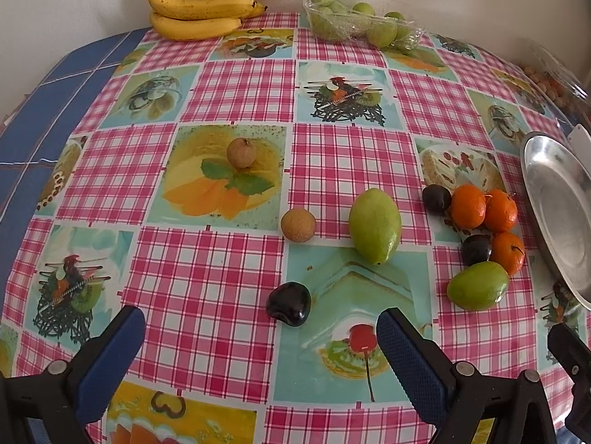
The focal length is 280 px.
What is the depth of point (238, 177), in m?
0.237
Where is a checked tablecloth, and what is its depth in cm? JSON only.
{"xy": [209, 292], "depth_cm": 19.4}
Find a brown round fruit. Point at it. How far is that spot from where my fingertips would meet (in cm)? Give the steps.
Where the fingertips would meet: pixel (258, 298), depth ≈ 13.1 cm
Brown round fruit: pixel (298, 225), depth ≈ 19.0 cm
Ahead = object depth - fingertip depth = 19.0 - 13.1 = 5.9 cm
Right of the fingertips ≈ 2.7 cm
Down from the fingertips ≈ -3.5 cm
Distance = √(ahead² + right² + down²) = √(5.9² + 2.7² + (-3.5)²) = 7.4 cm
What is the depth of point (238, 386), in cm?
16.1
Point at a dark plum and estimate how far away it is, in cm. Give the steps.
Location: (289, 304)
Edges: (270, 293), (310, 312)
Span in pixels = √((310 - 270)² + (312 - 293)²) = 44 px
Actual span ≈ 2.8 cm
Depth = focal length · actual span / span in pixels = 280 · 2.8 / 44 = 17.8 cm
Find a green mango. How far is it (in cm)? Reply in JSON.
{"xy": [374, 225], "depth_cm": 17.2}
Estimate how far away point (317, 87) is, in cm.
28.4
